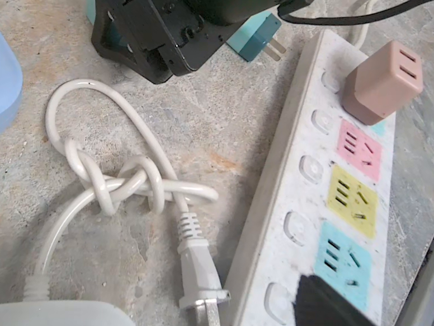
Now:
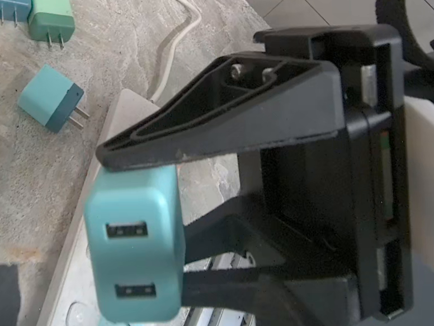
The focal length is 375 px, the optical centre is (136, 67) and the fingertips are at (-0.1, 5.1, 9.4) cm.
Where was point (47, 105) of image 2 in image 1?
[245, 28]
